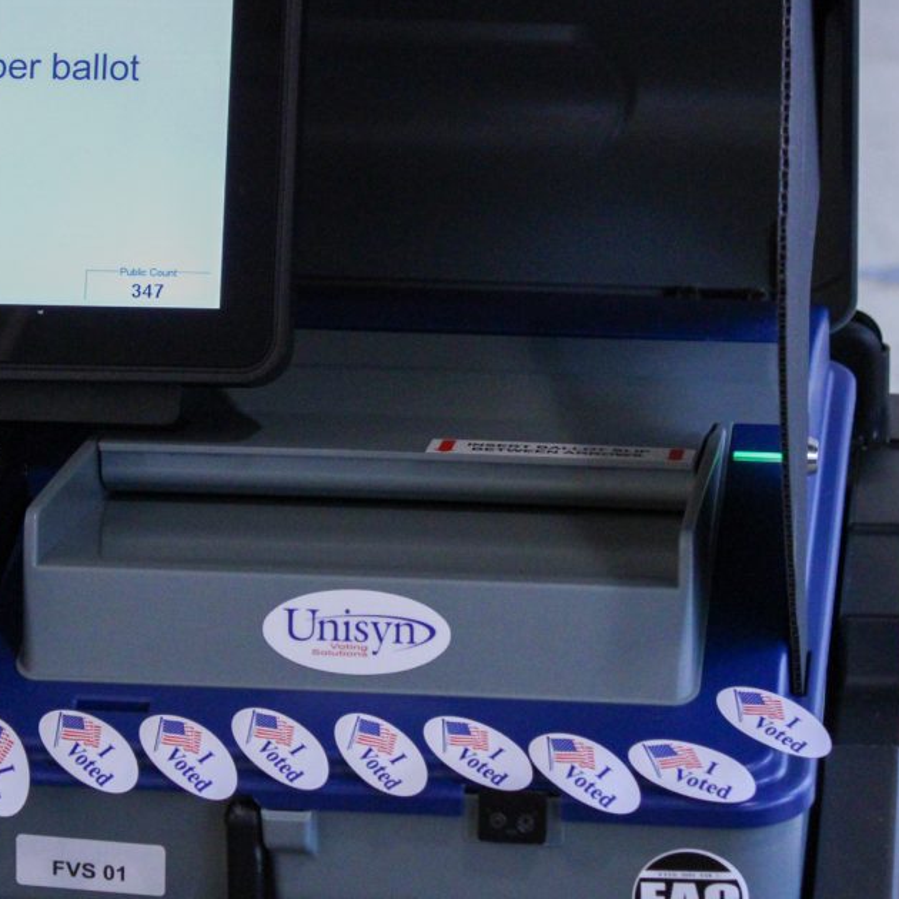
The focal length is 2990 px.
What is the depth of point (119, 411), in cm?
120.4
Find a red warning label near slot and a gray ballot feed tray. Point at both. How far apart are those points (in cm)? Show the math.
Red warning label near slot: at (565, 453), depth ≈ 117.0 cm
Gray ballot feed tray: at (385, 532), depth ≈ 115.1 cm
Offset in the image plane ≈ 7.7 cm
Depth offset = 117.0 - 115.1 = 1.9 cm
Total distance = √(offset in the image plane² + depth offset²) = √(7.7² + 1.9²) = 7.9 cm
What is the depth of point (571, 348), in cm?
129.1
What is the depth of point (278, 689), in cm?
109.4
